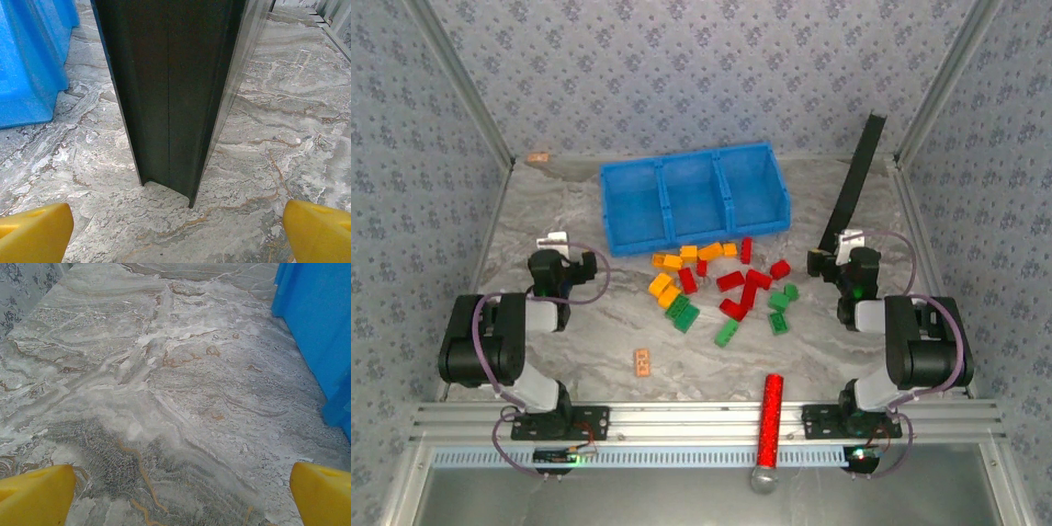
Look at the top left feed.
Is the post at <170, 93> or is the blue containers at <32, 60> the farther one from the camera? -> I think the blue containers.
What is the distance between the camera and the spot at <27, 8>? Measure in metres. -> Close to 0.149 metres.
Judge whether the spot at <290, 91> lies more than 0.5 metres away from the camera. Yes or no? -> no
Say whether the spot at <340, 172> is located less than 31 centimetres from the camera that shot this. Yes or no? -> yes
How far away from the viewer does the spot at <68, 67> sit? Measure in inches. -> The spot at <68, 67> sits about 9.8 inches away.
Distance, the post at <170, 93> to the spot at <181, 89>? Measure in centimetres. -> Close to 0.6 centimetres.
